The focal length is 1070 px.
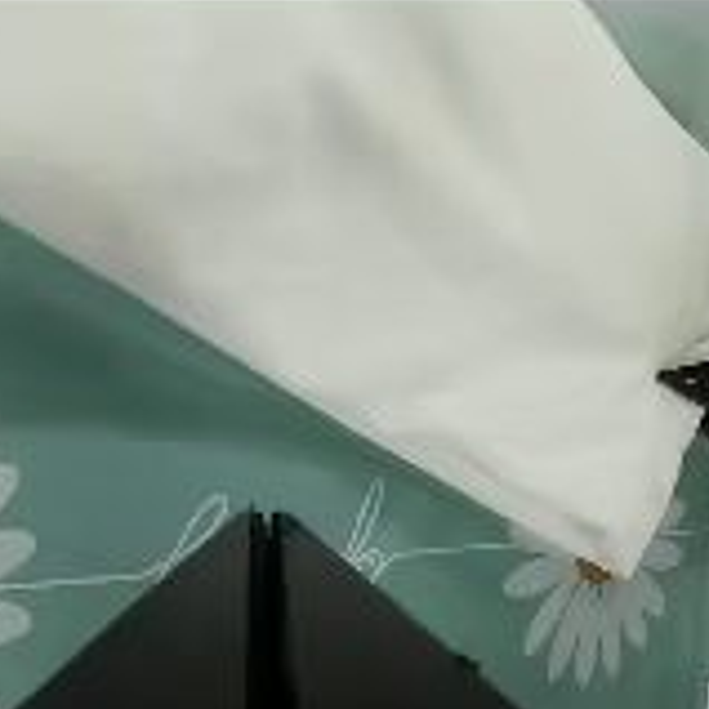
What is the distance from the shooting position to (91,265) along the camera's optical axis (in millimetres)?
285

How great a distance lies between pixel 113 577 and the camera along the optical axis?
0.972 ft

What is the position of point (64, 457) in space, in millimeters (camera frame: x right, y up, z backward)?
(-78, -28, -285)

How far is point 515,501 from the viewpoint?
38.5 cm

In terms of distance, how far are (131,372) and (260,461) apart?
0.175 ft

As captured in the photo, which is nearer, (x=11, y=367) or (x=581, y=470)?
(x=11, y=367)

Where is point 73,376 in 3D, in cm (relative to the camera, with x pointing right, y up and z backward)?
(-7.6, -0.6, -28.6)

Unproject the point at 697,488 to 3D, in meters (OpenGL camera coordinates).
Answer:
(0.152, -0.060, -0.484)

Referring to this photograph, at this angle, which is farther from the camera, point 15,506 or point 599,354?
point 599,354

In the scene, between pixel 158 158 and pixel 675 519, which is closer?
pixel 158 158

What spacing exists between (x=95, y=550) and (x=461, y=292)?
0.482 ft

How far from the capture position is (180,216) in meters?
0.294

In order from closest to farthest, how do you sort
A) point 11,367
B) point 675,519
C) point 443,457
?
point 11,367, point 443,457, point 675,519

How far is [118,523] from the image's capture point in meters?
0.296

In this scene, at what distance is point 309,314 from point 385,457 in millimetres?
64

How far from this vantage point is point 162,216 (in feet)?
0.955

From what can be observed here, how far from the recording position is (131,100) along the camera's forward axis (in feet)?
0.927

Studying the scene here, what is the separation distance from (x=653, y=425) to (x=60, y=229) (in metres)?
0.243

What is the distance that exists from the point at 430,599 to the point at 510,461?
2.22 inches

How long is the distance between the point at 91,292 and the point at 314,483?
0.099m

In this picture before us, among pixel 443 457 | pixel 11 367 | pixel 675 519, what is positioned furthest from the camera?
pixel 675 519

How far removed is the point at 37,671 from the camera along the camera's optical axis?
11.13 inches

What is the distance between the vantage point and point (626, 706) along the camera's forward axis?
45.7 centimetres
